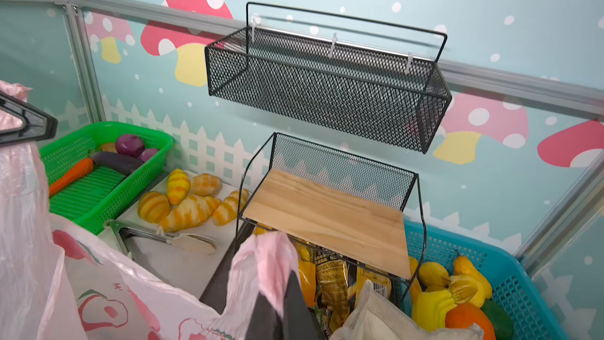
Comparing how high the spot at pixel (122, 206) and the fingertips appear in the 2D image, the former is higher.
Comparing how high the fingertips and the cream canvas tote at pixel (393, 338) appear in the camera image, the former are higher.
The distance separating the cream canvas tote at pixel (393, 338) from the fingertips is 23.5 cm.
